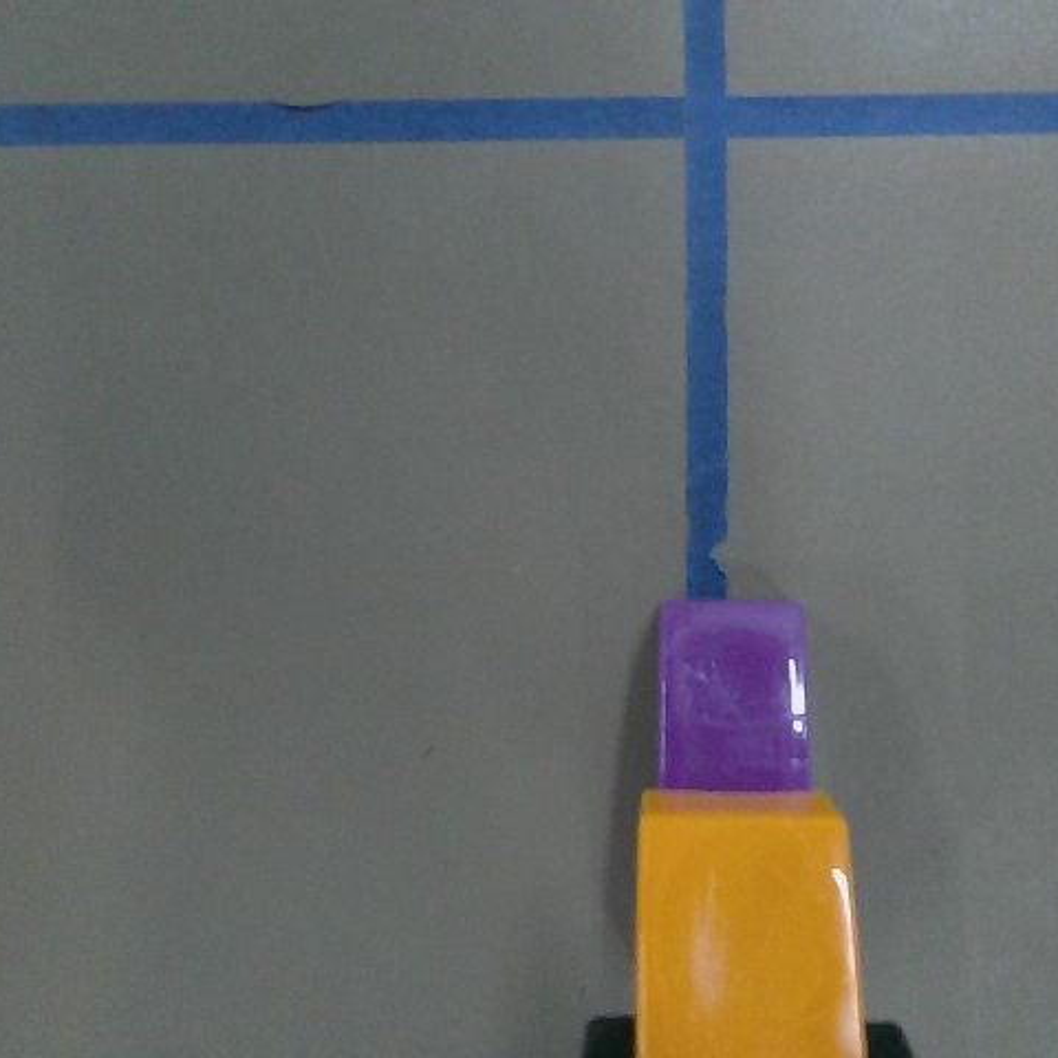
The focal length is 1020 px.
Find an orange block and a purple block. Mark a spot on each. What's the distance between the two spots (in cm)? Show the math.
Orange block: pixel (746, 926), depth ≈ 15.0 cm
Purple block: pixel (730, 693), depth ≈ 20.8 cm
Difference in the image plane ≈ 2.5 cm
Depth difference = 20.8 − 15.0 = 5.8 cm
Total distance = √(difference in the image plane² + depth difference²) = √(2.5² + 5.8²) = 6.3 cm
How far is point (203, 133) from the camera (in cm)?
24.3
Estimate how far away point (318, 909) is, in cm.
23.7
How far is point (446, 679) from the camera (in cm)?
23.8
